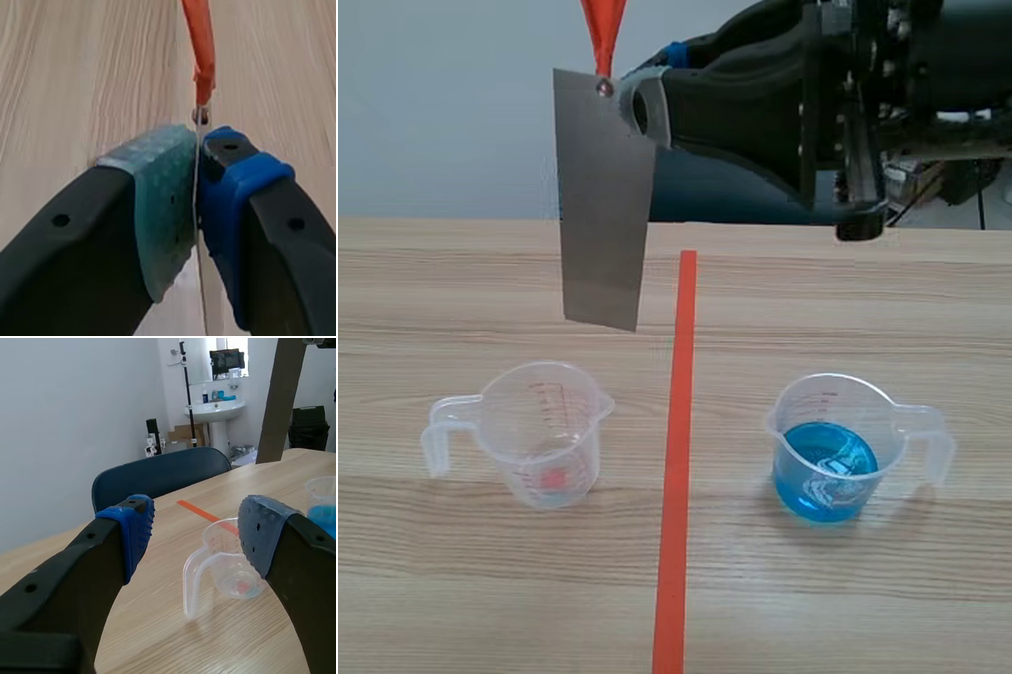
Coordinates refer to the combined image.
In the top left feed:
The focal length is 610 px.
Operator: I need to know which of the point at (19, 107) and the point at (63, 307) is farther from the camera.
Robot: The point at (19, 107).
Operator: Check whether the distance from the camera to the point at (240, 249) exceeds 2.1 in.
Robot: Yes.
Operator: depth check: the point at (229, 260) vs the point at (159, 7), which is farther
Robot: The point at (159, 7).
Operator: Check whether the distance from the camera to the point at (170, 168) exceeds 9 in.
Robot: No.
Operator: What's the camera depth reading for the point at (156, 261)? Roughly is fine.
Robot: Roughly 5 in.
